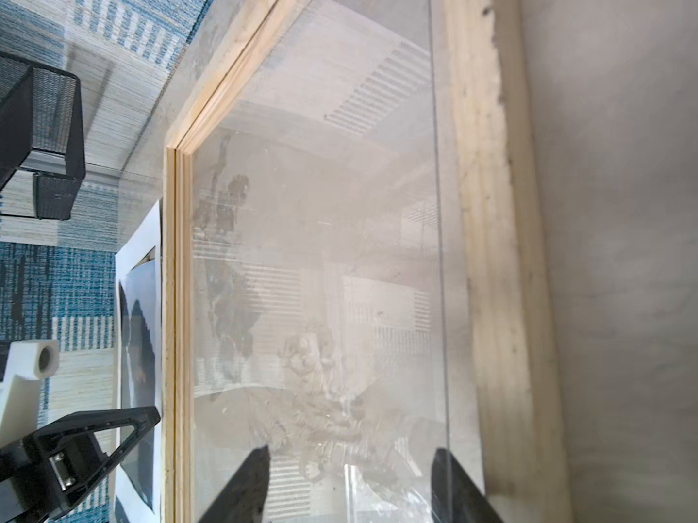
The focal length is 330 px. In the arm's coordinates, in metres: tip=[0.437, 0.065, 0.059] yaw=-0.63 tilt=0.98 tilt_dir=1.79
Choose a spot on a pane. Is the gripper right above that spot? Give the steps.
Pane: pixel (321, 337)
Spot straight below the gripper: (425, 439)
Offset right in the image ≈ -0.061 m
Offset up in the image ≈ 0.034 m
Image right, in the arm's axes = (cos(yaw), sin(yaw)) = (cos(-0.63), sin(-0.63)) = (0.808, -0.589)
Image up, in the arm's axes = (-sin(yaw), cos(yaw)) = (0.589, 0.808)
Move = offset right × image right + offset up × image up = -0.061 × (0.808, -0.589) + 0.034 × (0.589, 0.808) = (-0.029, 0.063) m
Goal = tip + move = (0.437, 0.065) + (-0.029, 0.063) = (0.408, 0.128) m
Length of the move = √((-0.029)² + 0.063²) = 0.069 m
Lined up (within 0.02 m)? 0.069 ≥ 0.02, so no
